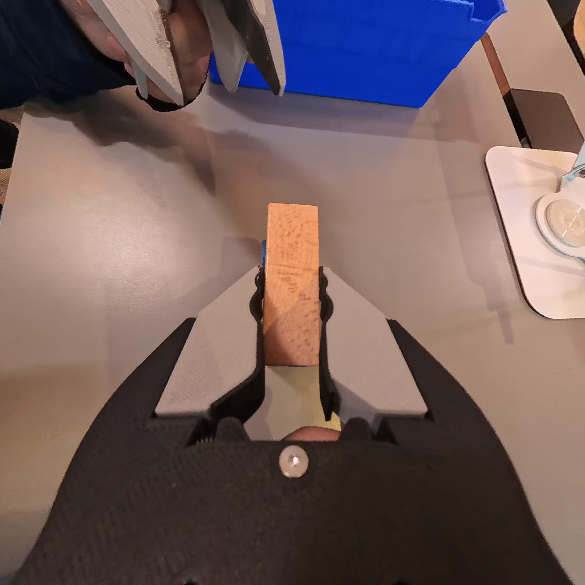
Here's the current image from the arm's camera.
Along the camera's viewing axis, the point at column 223, row 113 is 11 inches out.
Checking the point at column 50, row 126 against the point at column 129, row 35, the one with less depth is the point at column 129, row 35.
From the lens, the point at column 505, row 219 is about 11 inches away.
Measured from the camera, the closer of the point at column 328, row 109 and the point at column 127, row 293 is the point at column 127, row 293.
The depth of the point at column 506, row 32 is 16 inches.
